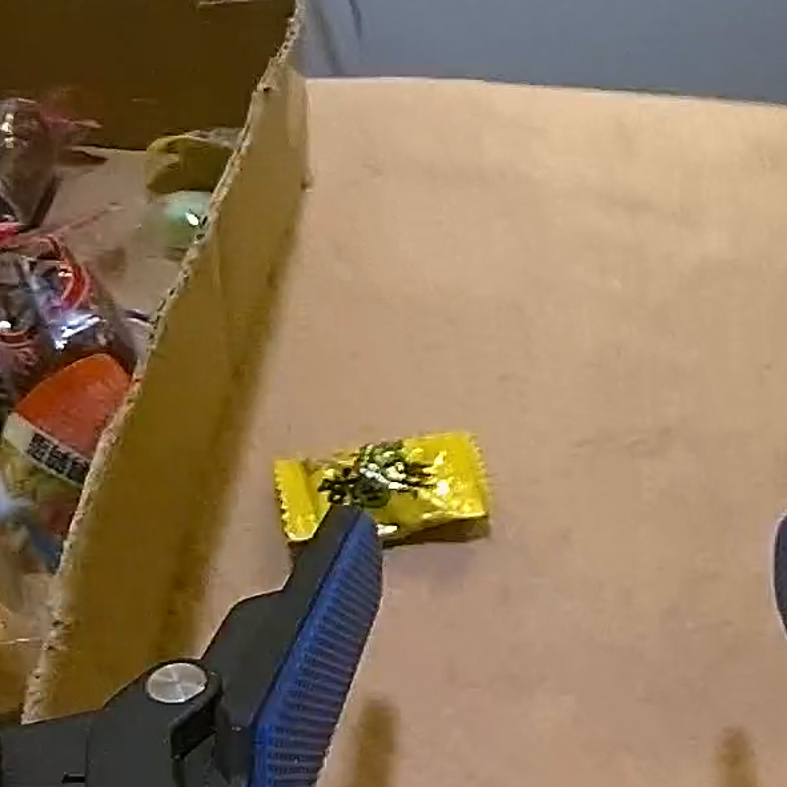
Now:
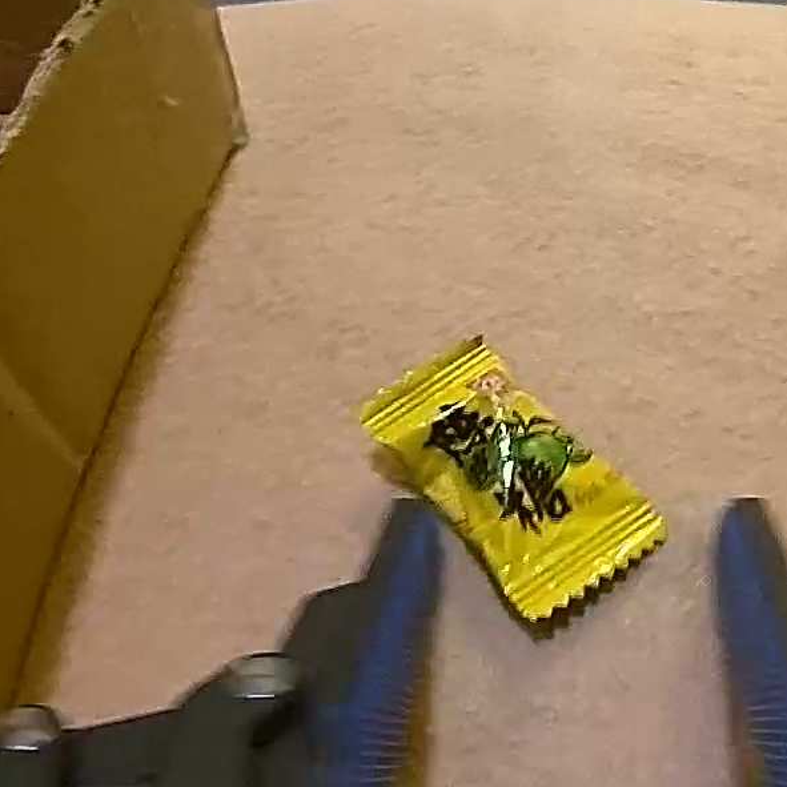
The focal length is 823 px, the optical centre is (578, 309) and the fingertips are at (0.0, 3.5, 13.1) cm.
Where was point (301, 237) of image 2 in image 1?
[366, 248]
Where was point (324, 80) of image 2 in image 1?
[366, 139]
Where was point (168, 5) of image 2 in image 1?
[293, 75]
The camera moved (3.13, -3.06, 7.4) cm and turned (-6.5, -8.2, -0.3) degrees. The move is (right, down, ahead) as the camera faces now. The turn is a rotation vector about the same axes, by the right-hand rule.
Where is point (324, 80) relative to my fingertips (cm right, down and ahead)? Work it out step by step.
Same point in image 1: (366, 139)
Lens distortion: significant, but it mostly cancels in the depth
With the camera's turn undone = (366, 139) rotated by (6.5, 8.2, 0.3) degrees = (485, 44)
Parallax in x = 485 - 324 = 161 px
Pixels from centre = 485 - 578 = -93 px
Depth = (focal length · move right - pixels from centre · move ahead) / parallax = (823 · 3.13 - (-93) · 7.4) / 161 = (2575.99 - (-688.2)) / 161 = 3264.19 / 161 = 20.3 cm
Right of the camera ≈ -6.7 cm
Down from the camera ≈ -6.0 cm
From the fingertips = (right, down, depth) - fingertips = (-6.7, -6.0, 20.3) - (0.0, 3.5, 13.1) = (-6.7, -9.5, 7.2) cm
Is that point where the fingertips would close? no
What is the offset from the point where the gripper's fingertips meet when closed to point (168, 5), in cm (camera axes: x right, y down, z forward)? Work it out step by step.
Same point in image 1: (293, 75)
Lens distortion: too large to triangulate
Depth by eye ≈ 13.6 cm
Right of the camera ≈ -7.9 cm
Down from the camera ≈ -5.8 cm
From the fingertips = (right, down, depth) - fingertips = (-7.9, -5.8, 13.6) - (0.0, 3.5, 13.1) = (-7.9, -9.3, 0.5) cm
Is that point where the fingertips would close? no
